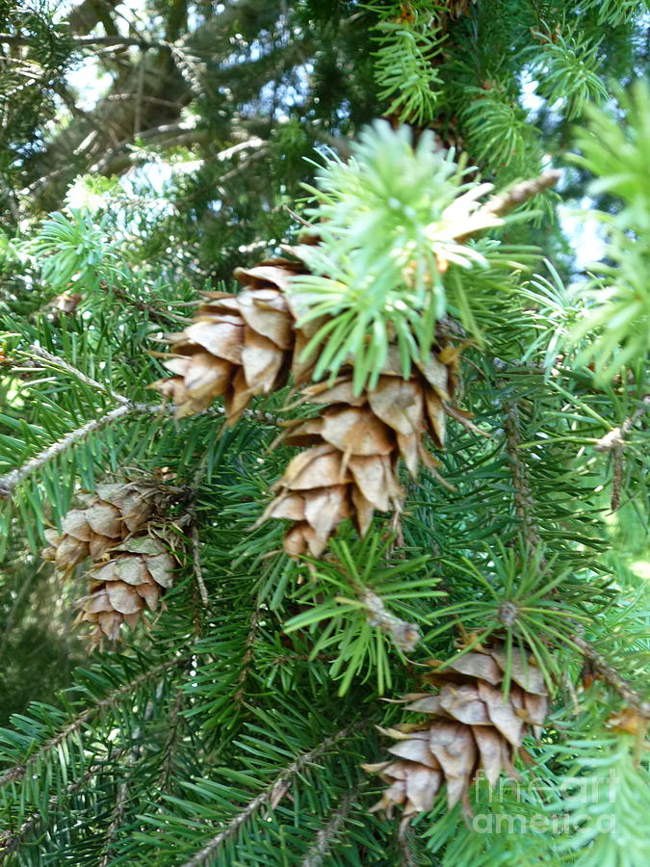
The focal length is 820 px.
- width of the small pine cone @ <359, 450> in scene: 0.034 m
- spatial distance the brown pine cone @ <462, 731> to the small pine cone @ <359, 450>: 0.086 m
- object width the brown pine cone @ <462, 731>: 0.033 m
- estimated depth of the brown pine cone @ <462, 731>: 0.228 m
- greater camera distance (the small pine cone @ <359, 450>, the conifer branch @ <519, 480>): the conifer branch
